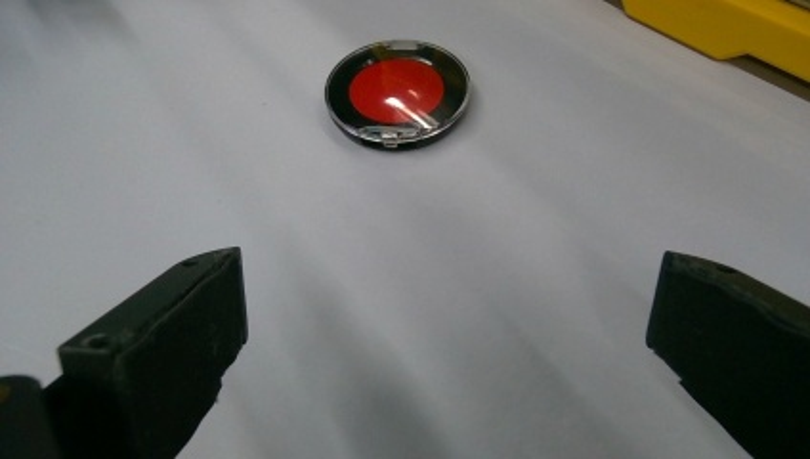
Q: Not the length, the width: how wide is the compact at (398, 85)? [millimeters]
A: From the image, the width of the compact at (398, 85) is estimated at 61 mm.
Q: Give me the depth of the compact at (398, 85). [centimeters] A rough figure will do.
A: Measured from the camera, the compact at (398, 85) is 18 cm away.
